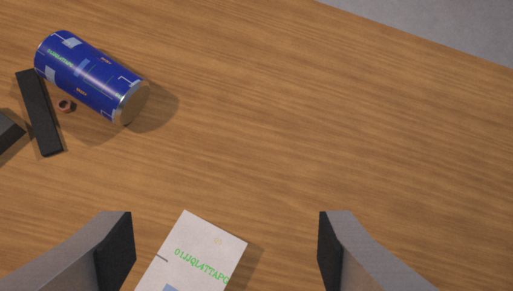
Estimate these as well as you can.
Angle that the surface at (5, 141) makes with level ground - 90 deg
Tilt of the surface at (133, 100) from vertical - 0 deg
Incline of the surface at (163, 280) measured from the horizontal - 19 deg
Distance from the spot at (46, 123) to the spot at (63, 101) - 3.6 cm
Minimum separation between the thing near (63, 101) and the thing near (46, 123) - 0.9 cm
